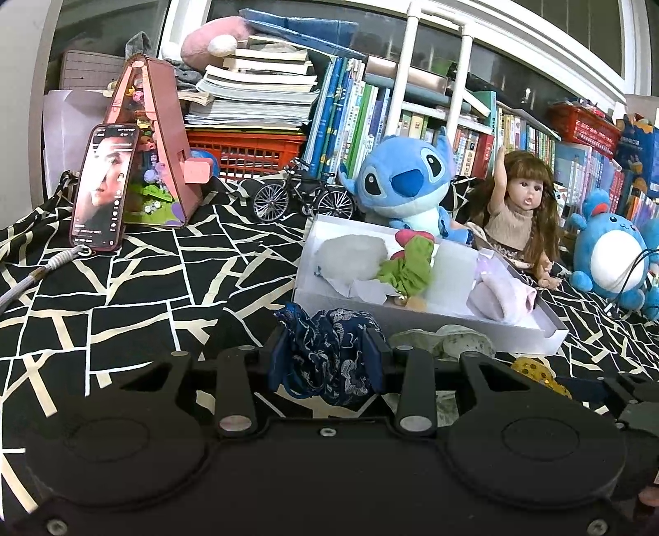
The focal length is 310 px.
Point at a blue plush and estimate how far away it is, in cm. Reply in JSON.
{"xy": [404, 185], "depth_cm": 41.9}
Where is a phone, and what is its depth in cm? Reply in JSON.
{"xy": [103, 185], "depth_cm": 30.4}
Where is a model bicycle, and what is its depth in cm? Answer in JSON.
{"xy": [301, 197], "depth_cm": 49.5}
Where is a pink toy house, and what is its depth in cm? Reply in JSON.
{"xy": [161, 144], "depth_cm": 34.6}
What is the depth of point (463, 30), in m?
0.427
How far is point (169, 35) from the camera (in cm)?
53.1
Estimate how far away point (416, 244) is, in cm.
31.6
